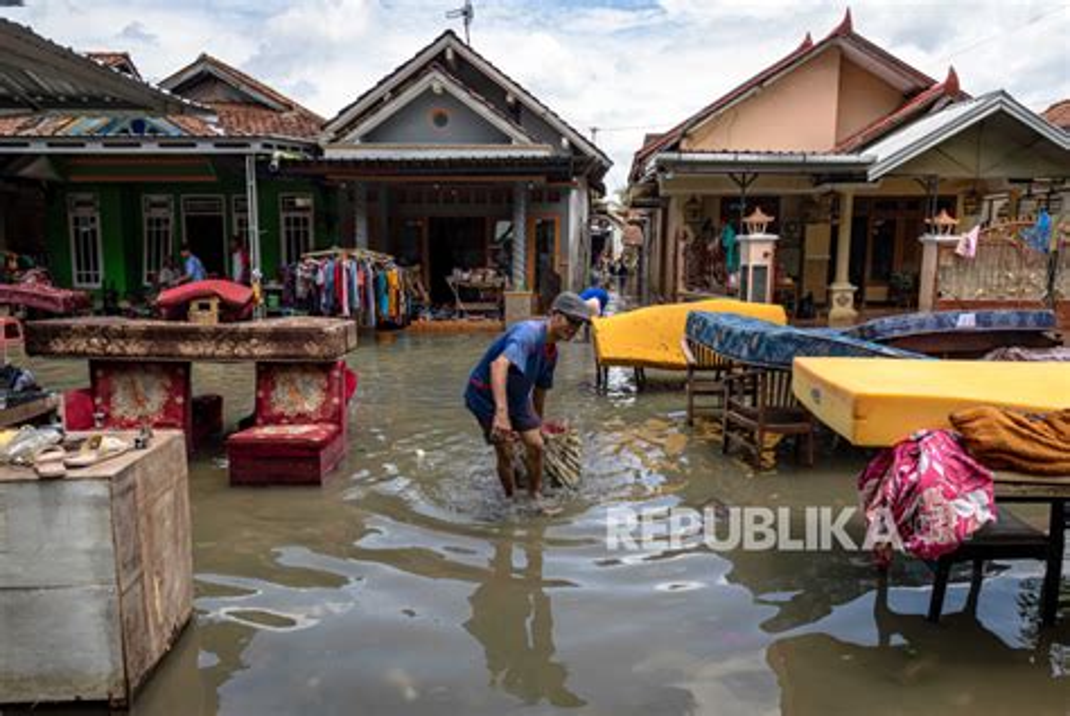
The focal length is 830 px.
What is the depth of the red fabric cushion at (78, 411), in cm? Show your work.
Edges: (78, 388), (78, 430)
Physical span ~ 35.4 cm
Apparent span = 430 - 388 = 42 px
Depth = focal length * physical span / apparent span = 830 * 35.4 / 42 = 699.6 cm
